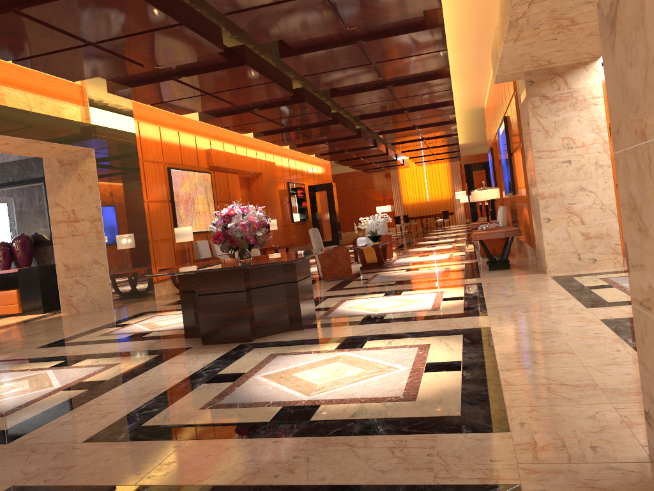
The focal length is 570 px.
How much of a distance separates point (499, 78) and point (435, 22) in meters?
1.39

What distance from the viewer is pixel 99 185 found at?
31.5 ft

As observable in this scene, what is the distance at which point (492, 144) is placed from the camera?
53.5ft

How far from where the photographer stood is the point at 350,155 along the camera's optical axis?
2023 cm

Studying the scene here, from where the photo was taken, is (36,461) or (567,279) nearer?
(36,461)

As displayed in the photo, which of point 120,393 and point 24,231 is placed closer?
point 120,393

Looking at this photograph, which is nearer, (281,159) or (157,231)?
(157,231)

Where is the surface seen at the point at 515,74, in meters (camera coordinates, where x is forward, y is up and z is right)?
(7.71, 2.02, 2.56)

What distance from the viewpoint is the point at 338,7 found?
238 inches

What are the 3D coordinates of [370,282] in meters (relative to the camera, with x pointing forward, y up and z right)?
(9.03, -0.96, 0.69)

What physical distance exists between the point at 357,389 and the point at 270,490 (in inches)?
50.9

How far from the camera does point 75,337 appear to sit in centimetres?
704

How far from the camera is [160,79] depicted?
798 centimetres

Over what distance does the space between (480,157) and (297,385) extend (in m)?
29.4

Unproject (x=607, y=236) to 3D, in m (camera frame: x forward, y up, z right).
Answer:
(7.42, -0.18, 3.67)

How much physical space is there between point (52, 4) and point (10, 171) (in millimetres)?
7307

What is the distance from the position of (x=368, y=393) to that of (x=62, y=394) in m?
2.43

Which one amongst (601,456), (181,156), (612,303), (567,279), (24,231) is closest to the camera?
(601,456)

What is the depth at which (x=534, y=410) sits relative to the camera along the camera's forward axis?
2.83 metres

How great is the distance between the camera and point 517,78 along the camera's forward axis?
801 centimetres

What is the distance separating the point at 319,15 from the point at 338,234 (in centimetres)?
1582

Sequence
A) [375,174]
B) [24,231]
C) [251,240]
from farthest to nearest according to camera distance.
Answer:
1. [375,174]
2. [24,231]
3. [251,240]

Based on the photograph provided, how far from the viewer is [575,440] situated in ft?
8.00
